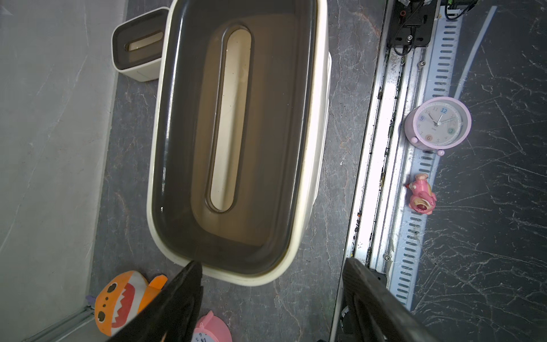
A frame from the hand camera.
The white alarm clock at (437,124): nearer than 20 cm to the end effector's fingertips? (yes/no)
no

